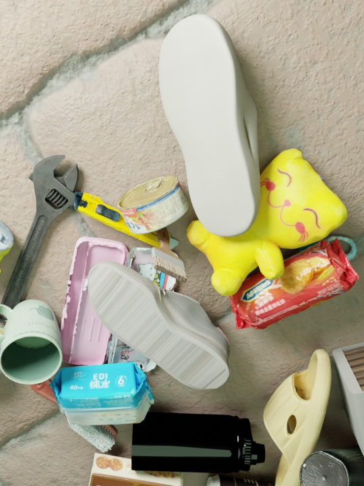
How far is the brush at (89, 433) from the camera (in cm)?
96.1
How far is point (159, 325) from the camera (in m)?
0.81
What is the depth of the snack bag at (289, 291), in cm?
84.5
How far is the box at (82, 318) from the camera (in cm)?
89.0
